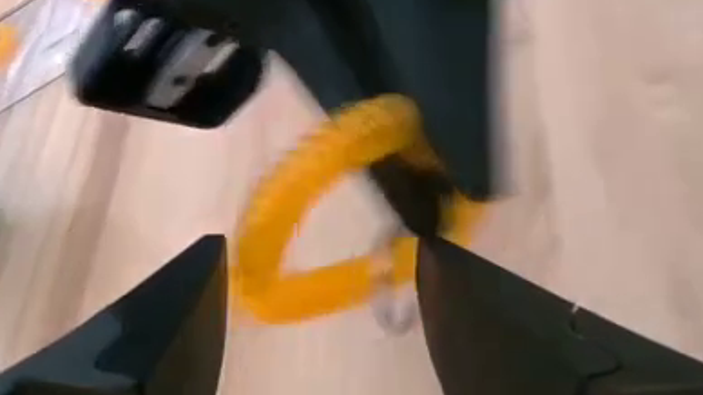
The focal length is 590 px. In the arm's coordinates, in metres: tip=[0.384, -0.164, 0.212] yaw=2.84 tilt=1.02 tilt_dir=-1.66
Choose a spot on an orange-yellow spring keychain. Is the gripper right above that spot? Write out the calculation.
Orange-yellow spring keychain: at (370, 133)
Where the gripper would land: (347, 298)
Gap right in the picture ≈ 0.014 m
Gap up in the picture ≈ 0.017 m
Picture right, in the arm's axes = (cos(yaw), sin(yaw)) = (cos(2.84), sin(2.84)) = (-0.955, 0.297)
Picture up, in the arm's axes = (-sin(yaw), cos(yaw)) = (-0.297, -0.955)
Move = gap right × picture right + gap up × picture up = 0.014 × (-0.955, 0.297) + 0.017 × (-0.297, -0.955) = (-0.018, -0.012) m
Target = tip + move = (0.384, -0.164) + (-0.018, -0.012) = (0.366, -0.176) m
Length of the move = √((-0.018)² + (-0.012)²) = 0.022 m
Lined up (within 0.02 m)? 0.022 ≥ 0.02, so no
